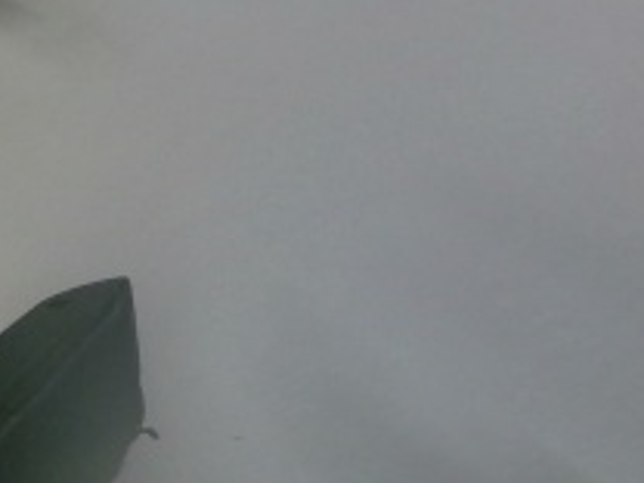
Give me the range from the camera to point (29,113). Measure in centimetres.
23.8

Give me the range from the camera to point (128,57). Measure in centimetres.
25.2

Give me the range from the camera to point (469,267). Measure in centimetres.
16.9

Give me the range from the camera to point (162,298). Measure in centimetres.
17.8

